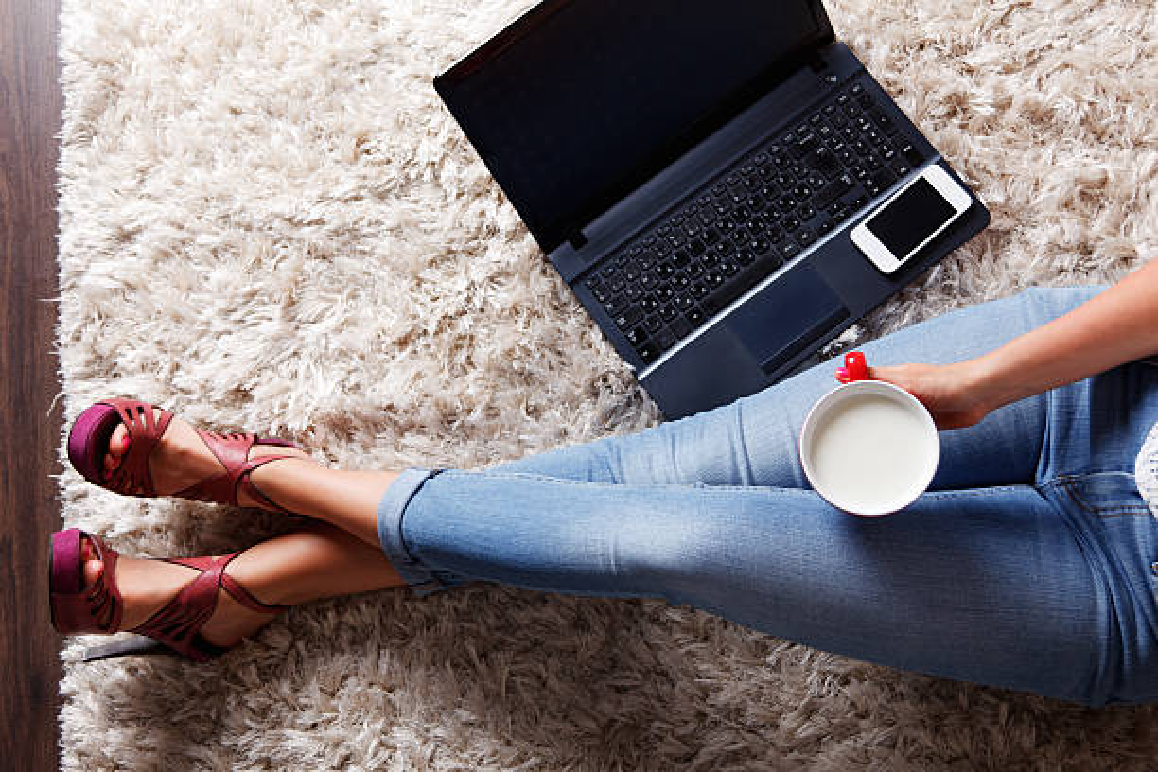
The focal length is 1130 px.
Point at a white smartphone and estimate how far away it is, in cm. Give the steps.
Location: (911, 218)
Edge pixels: (865, 256), (954, 182)
Size in the image = √((954 - 865)² + (256 - 182)²) = 116 px
Real size ≈ 11.5 cm
Distance from the camera = focal length · real size / size in the image = 1130 · 11.5 / 116 = 112.0 cm
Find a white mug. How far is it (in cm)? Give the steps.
Location: (869, 445)
Edge pixels: (850, 354), (897, 509)
Size in the image = √((897 - 850)² + (509 - 354)²) = 162 px
Real size ≈ 12.1 cm
Distance from the camera = focal length · real size / size in the image = 1130 · 12.1 / 162 = 84.4 cm
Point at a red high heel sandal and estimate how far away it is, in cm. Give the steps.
Location: (110, 604)
Edge pixels: (50, 587), (284, 610)
Size in the image = √((284 - 50)² + (610 - 587)²) = 235 px
Real size ≈ 23.2 cm
Distance from the camera = focal length · real size / size in the image = 1130 · 23.2 / 235 = 111.6 cm
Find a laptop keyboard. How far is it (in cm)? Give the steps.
Location: (752, 222)
Edge pixels: (615, 320), (892, 120)
Size in the image = √((892 - 615)² + (320 - 120)²) = 342 px
Real size ≈ 33.7 cm
Distance from the camera = focal length · real size / size in the image = 1130 · 33.7 / 342 = 111.3 cm
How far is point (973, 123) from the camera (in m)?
1.19
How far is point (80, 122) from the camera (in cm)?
124.5
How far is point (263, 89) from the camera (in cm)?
123.2
